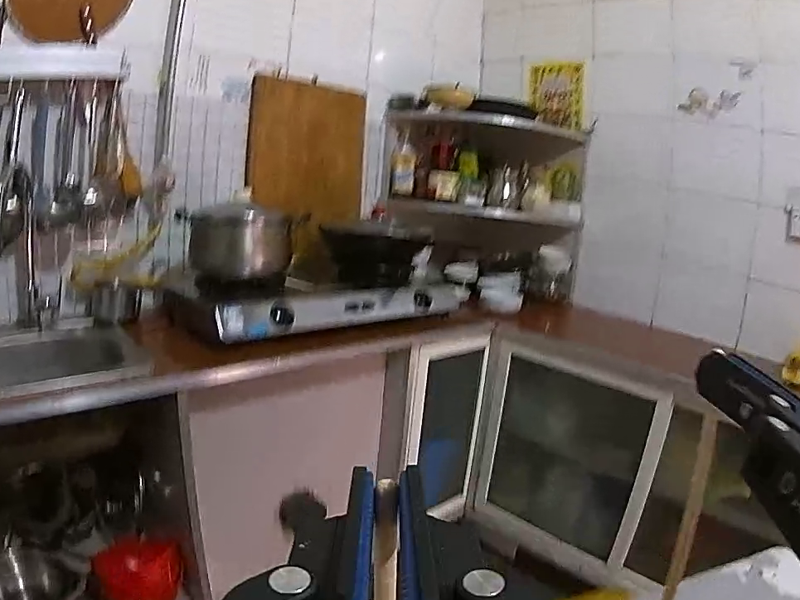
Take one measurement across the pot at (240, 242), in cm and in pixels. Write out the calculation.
True span ≈ 17.4 cm
Opposite edges: (237, 202), (246, 280)
Span in pixels = √((246 - 237)² + (280 - 202)²) = 79 px
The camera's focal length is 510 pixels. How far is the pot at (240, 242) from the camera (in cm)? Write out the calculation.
Depth = focal length × true span / span in pixels = 510 × 17.4 / 79 = 112.3 cm
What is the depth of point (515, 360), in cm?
142.0
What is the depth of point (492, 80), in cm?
192.8
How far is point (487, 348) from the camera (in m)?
1.451
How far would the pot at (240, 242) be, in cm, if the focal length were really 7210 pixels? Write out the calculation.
Depth = focal length × true span / span in pixels = 7210 × 17.4 / 79 = 1588.0 cm
